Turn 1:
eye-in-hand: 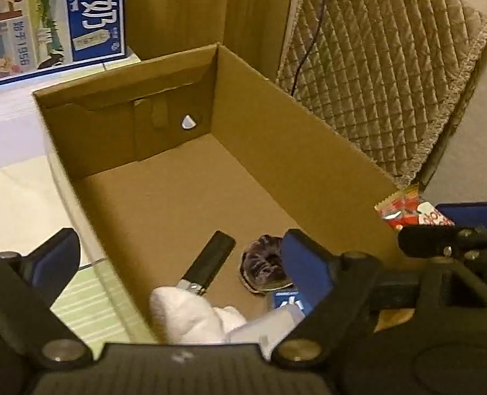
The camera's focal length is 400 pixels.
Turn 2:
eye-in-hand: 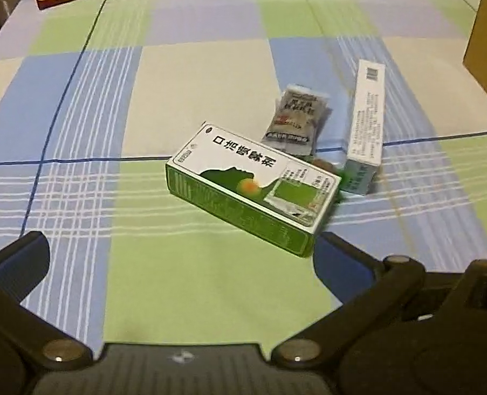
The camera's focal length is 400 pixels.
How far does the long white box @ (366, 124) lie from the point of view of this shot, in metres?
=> 0.307
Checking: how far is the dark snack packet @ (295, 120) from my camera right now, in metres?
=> 0.328
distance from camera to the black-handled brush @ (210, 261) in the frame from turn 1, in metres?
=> 0.381
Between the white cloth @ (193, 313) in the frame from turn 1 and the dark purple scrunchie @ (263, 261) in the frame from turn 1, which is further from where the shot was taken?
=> dark purple scrunchie
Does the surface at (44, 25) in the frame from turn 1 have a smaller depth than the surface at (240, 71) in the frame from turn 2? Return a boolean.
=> False
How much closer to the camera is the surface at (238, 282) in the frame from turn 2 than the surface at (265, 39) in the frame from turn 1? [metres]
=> 0.688
